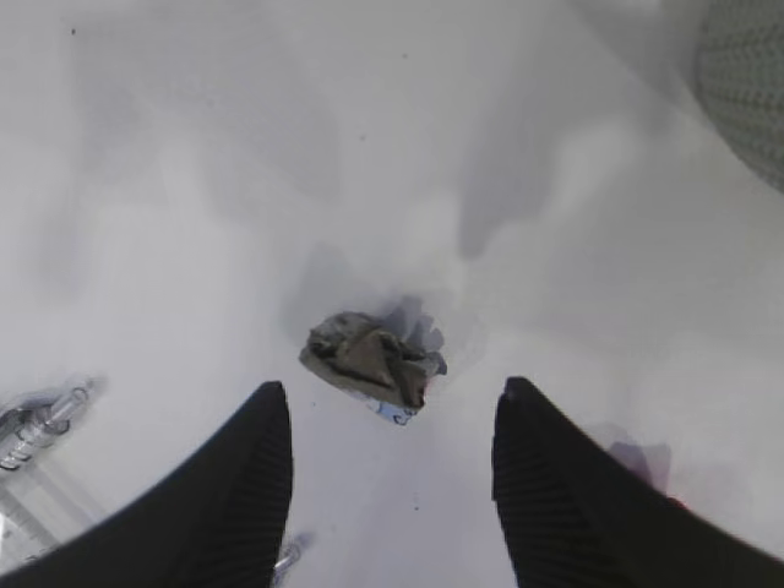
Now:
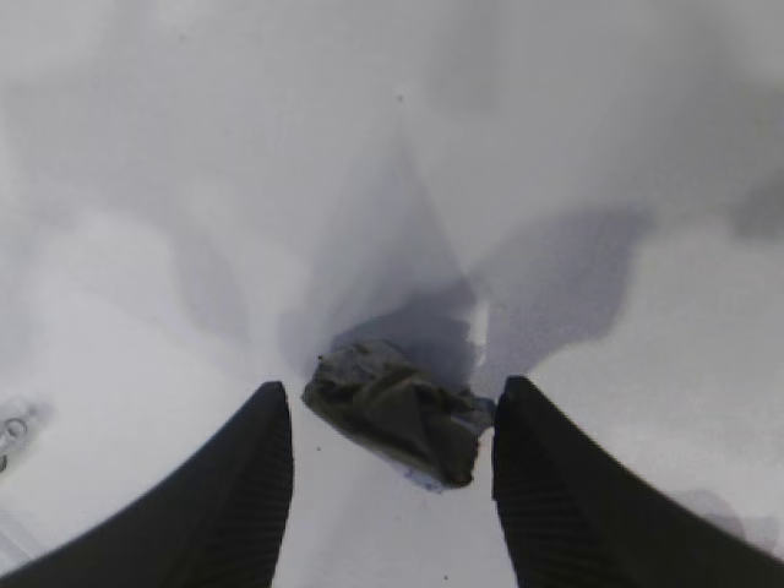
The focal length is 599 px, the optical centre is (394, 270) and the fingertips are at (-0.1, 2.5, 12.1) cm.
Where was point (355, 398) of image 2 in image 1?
[338, 352]
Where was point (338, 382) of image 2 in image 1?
[325, 344]
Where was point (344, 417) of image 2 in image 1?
[331, 367]
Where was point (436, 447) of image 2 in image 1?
[397, 381]
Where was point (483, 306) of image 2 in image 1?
[432, 285]
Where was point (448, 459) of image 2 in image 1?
[406, 389]
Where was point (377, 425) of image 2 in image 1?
[355, 369]
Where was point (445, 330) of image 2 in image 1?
[404, 305]
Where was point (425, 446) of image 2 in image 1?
[389, 379]
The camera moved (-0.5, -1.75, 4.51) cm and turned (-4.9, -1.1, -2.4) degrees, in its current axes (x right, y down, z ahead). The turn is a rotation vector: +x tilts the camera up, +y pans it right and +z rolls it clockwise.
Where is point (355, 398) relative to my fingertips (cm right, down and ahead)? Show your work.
Same point in image 1: (338, 352)
Lens distortion: small
With the camera's turn undone = (338, 352) rotated by (4.9, 1.1, 2.4) degrees = (348, 298)
Parallax in y = 298 - 398 = -100 px
Pixels from centre = 298 - 270 = 28 px
Depth = (focal length * move down - pixels from centre * move ahead) / parallax = (599 * (-1.75) - 28 * 4.51) / (-100) = (-1048.25 - 126.28) / (-100) = -1174.53 / (-100) = 11.7 cm
Right of the camera = (x - centre x) * depth / focal length = (355 - 394) * 11.7 / 599 = -0.8 cm
Down from the camera = (y - centre y) * depth / focal length = (398 - 270) * 11.7 / 599 = 2.5 cm
From the fingertips = (right, down, depth) - fingertips = (-0.8, 2.5, 11.7) - (-0.1, 2.5, 12.1) = (-0.7, 0.0, -0.4) cm
Would the fingertips close on that exact spot? yes
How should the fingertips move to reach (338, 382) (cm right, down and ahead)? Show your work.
Same point in image 1: (325, 344)
Lens distortion: small
With the camera's turn undone = (325, 344) rotated by (4.9, 1.1, 2.4) degrees = (335, 290)
Parallax in y = 290 - 382 = -92 px
Pixels from centre = 290 - 270 = 20 px
Depth = (focal length * move down - pixels from centre * move ahead) / parallax = (599 * (-1.75) - 20 * 4.51) / (-92) = (-1048.25 - 90.2) / (-92) = -1138.45 / (-92) = 12.4 cm
Right of the camera = (x - centre x) * depth / focal length = (338 - 394) * 12.4 / 599 = -1.2 cm
Down from the camera = (y - centre y) * depth / focal length = (382 - 270) * 12.4 / 599 = 2.3 cm
From the fingertips = (right, down, depth) - fingertips = (-1.2, 2.3, 12.4) - (-0.1, 2.5, 12.1) = (-1.1, -0.2, 0.3) cm
Would the fingertips close on that exact spot? yes
